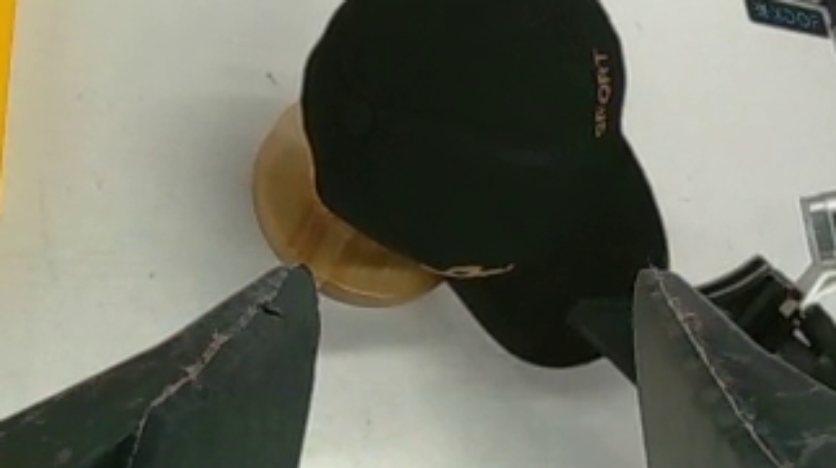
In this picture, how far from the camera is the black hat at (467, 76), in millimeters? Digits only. 494
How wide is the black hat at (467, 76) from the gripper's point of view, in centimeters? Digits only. 23.1
